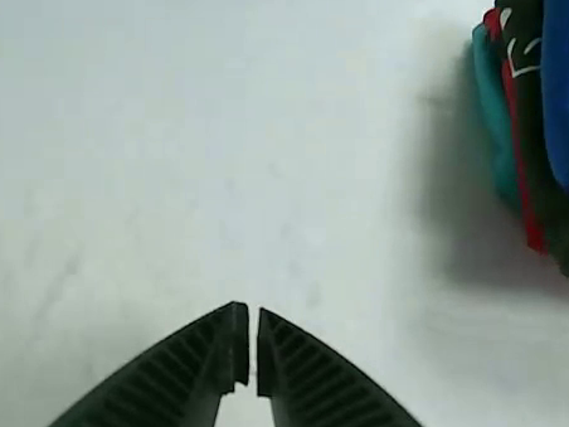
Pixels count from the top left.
1. Now determine: point 134,146 or point 57,365, which is farther from the camera?
Point 134,146, by depth.
2. how far away is point 407,149 from the camera in this shot
Close to 271 millimeters.
3. What's the front-to-back distance from point 553,179 to point 198,137, relative to the camera?
67 millimeters.
4. What is the Euclidean distance between point 553,179 and point 407,149?
That's roughly 78 millimeters.
5. Tell me how far into the scene point 428,314 sits, measured from the camera.
Maybe 214 millimeters.
6. Let me know the depth of point 111,67.
305 millimeters or so.
